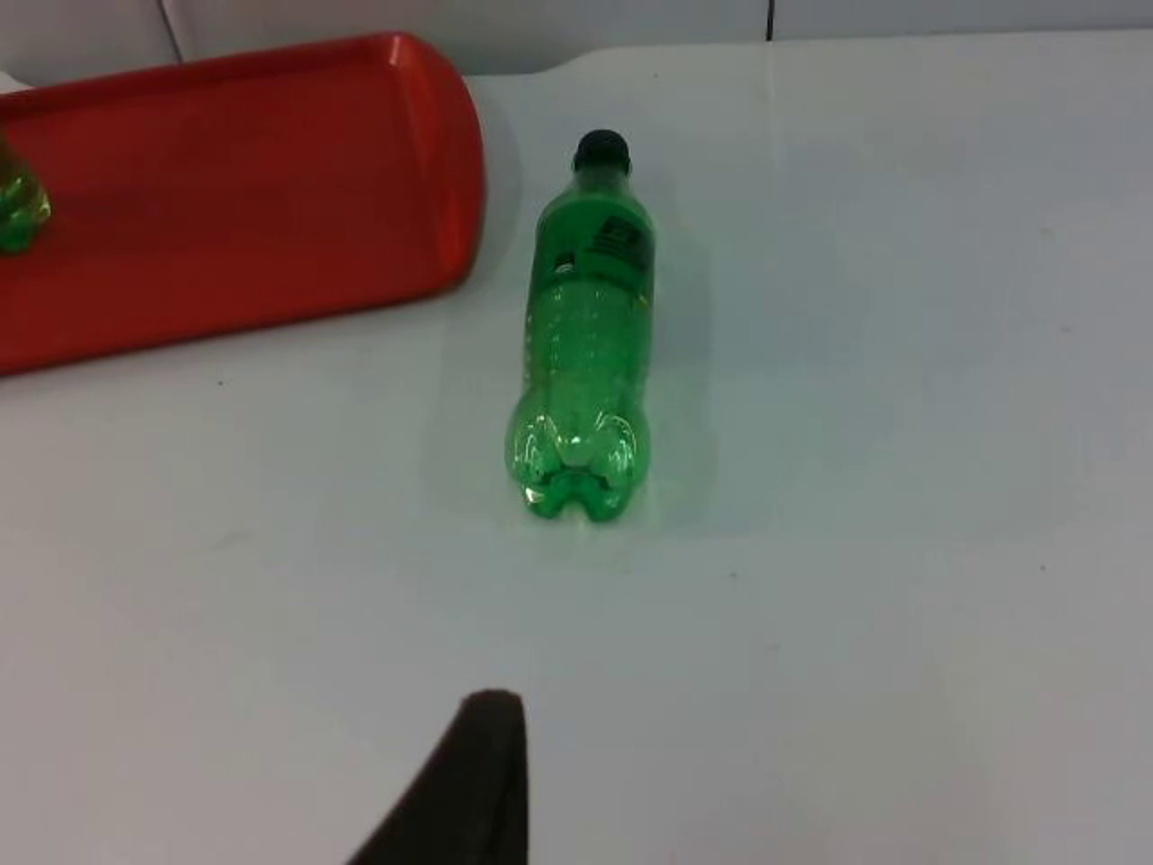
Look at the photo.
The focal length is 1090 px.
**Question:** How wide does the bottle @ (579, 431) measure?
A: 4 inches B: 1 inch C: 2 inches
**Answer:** C

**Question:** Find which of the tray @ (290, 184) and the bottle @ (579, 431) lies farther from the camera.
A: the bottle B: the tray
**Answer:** B

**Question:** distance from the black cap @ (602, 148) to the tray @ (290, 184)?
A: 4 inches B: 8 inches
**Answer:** B

